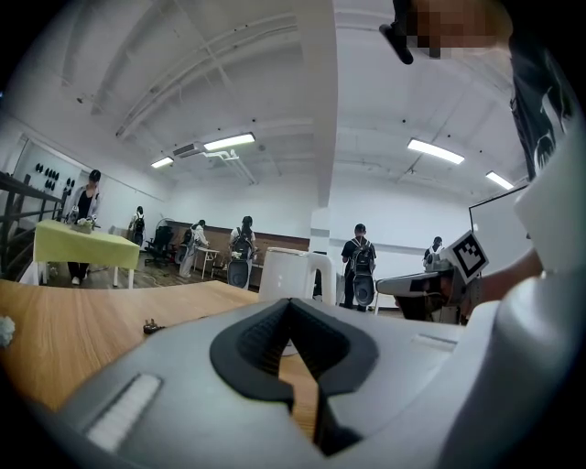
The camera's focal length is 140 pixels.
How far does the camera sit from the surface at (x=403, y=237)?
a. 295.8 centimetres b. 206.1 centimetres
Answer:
a. 295.8 centimetres
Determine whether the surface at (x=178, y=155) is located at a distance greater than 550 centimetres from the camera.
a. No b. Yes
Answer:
a. No
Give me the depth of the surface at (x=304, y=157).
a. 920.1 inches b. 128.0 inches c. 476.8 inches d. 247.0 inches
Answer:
b. 128.0 inches
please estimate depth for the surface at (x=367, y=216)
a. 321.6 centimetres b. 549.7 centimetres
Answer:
a. 321.6 centimetres
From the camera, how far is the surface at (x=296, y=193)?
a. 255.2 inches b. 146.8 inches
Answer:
b. 146.8 inches
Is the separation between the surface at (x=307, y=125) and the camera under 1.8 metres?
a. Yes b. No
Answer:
b. No
